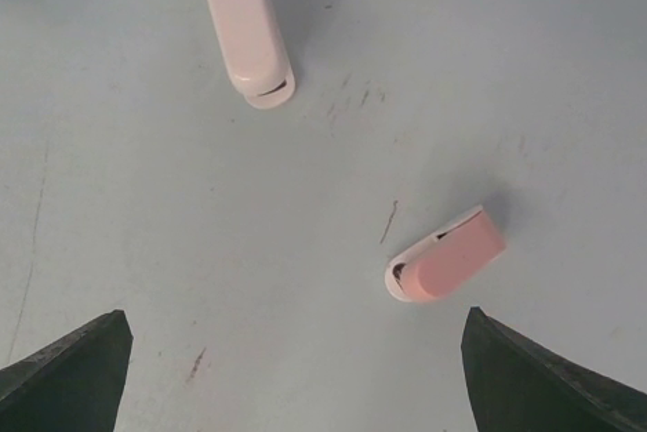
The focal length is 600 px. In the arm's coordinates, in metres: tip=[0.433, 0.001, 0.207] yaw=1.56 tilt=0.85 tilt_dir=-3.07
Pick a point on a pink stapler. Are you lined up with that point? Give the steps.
Pink stapler: at (431, 268)
Going straight down, the gripper lands at: (327, 272)
Gap right in the image ≈ 0.051 m
Gap up in the image ≈ 0.007 m
Image right, in the arm's axes = (cos(yaw), sin(yaw)) = (cos(1.56), sin(1.56)) = (0.011, 1.000)
Image up, in the arm's axes = (-sin(yaw), cos(yaw)) = (-1.000, 0.011)
Move = gap right · image right + gap up · image up = 0.051 · (0.011, 1.000) + 0.007 · (-1.000, 0.011) = (-0.006, 0.051) m
Goal = tip + move = (0.433, 0.001) + (-0.006, 0.051) = (0.427, 0.052) m
Length of the move = √((-0.006)² + 0.051²) = 0.051 m
Lined up (within 0.02 m)? 0.051 ≥ 0.02, so no
